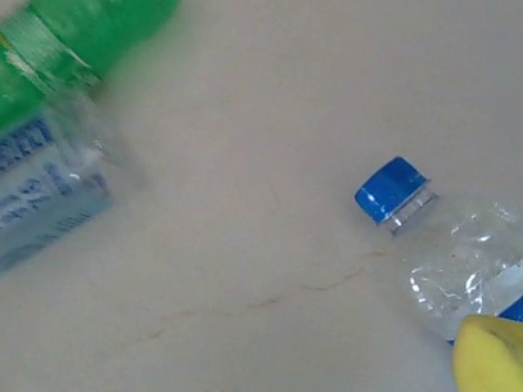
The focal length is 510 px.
Prompt: Of the two upright gridlines in a rule-of-thirds overlay, which one, left or right, is closer to the green bottle at (x=77, y=22)?
Response: left

Prompt: Taking error as where the robot ended minus where it should be, in image x increasing rightward: if it should be at the green bottle at (x=77, y=22) but ended at the blue-labelled bottle at (x=469, y=260), is the error negative or positive?
Response: positive

Prompt: If objects were handed over in order from the top of the image to the bottom, which of the green bottle at (x=77, y=22) or the blue-labelled bottle at (x=469, y=260) would be handed over first?
Response: the green bottle

